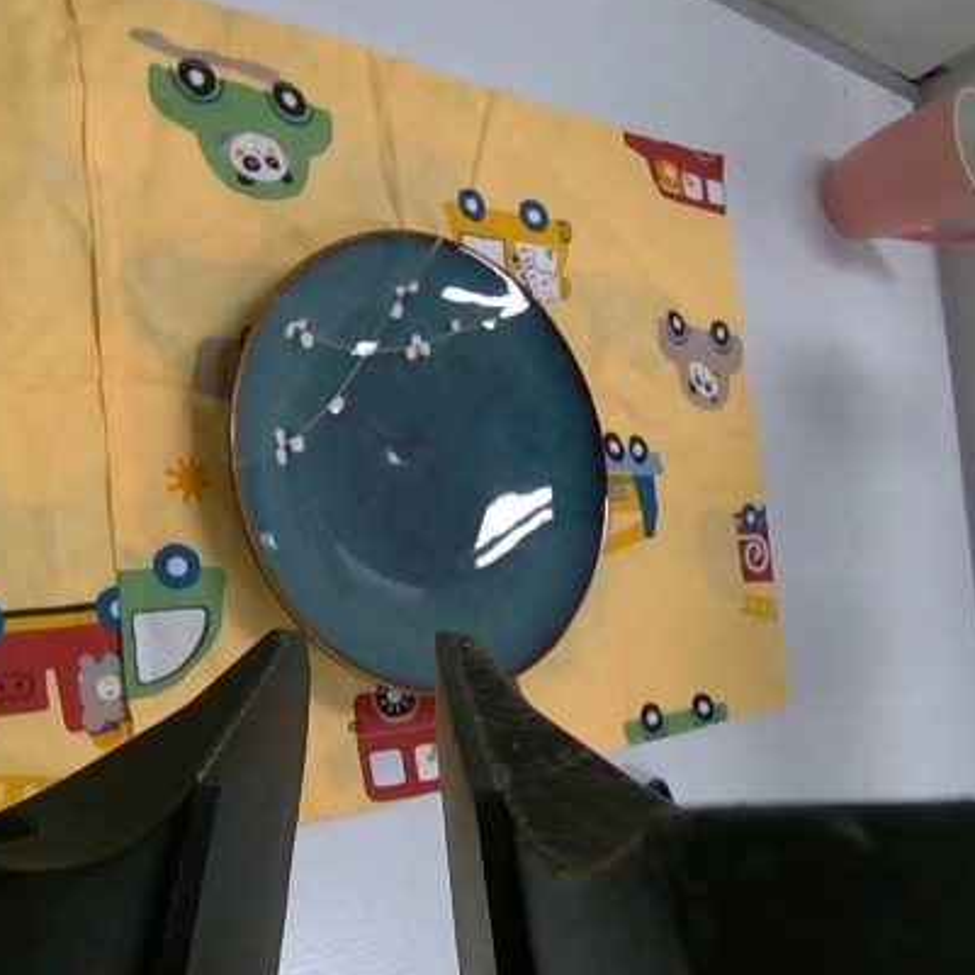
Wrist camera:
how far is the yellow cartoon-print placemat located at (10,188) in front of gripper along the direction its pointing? Around 0.252 meters forward.
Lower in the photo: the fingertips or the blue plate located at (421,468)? The fingertips are lower in the photo.
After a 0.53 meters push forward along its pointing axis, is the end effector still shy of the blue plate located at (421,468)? nope
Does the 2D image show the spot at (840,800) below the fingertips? Yep.
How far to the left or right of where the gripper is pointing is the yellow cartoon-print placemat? About 0.143 meters left.
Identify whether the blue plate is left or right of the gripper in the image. Right, that's it.
